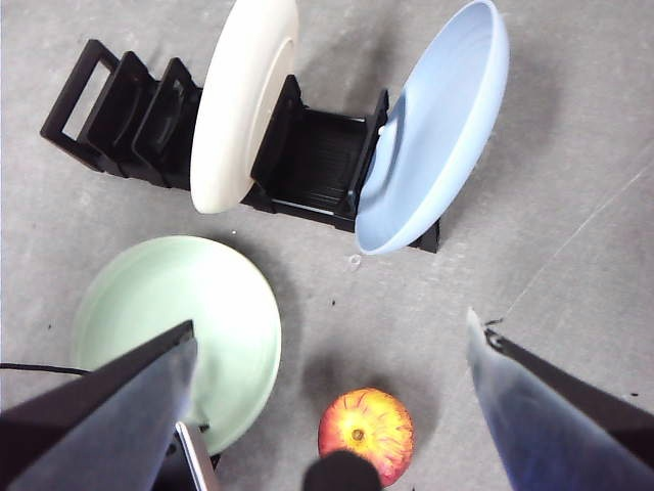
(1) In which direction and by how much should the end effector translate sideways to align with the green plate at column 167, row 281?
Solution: 169 mm left
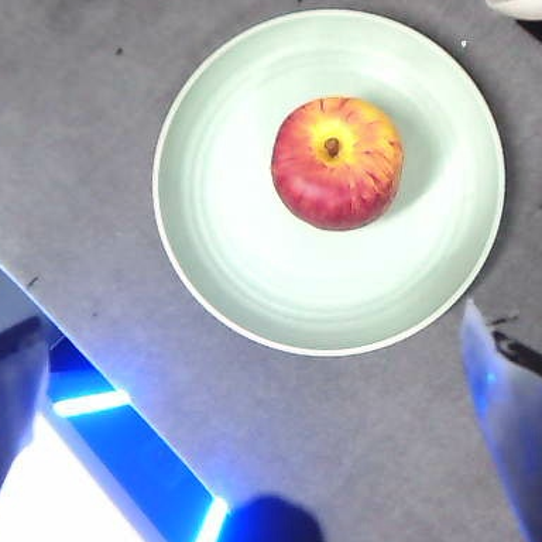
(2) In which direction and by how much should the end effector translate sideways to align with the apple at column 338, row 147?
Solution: 40 mm right
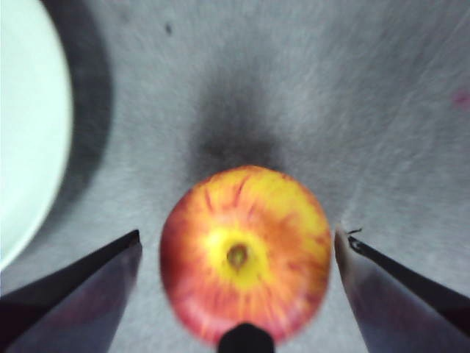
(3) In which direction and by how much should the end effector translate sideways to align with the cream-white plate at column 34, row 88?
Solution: 109 mm left
